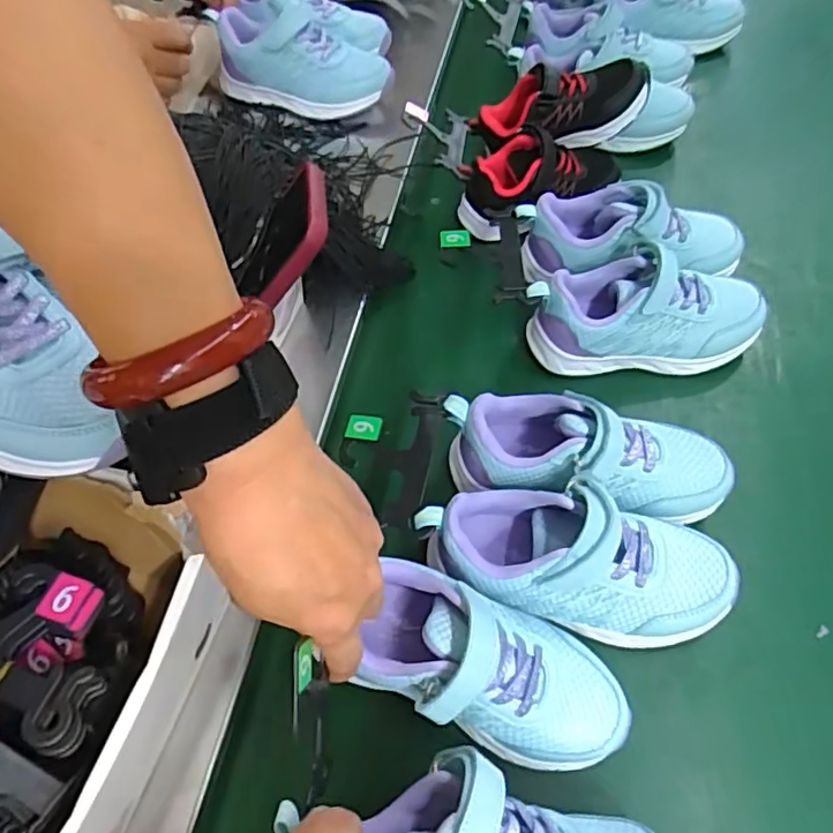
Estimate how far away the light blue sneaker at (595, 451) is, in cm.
42.0
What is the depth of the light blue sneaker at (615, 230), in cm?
52.7
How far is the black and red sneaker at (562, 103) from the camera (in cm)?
58.1
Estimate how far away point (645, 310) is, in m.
0.457
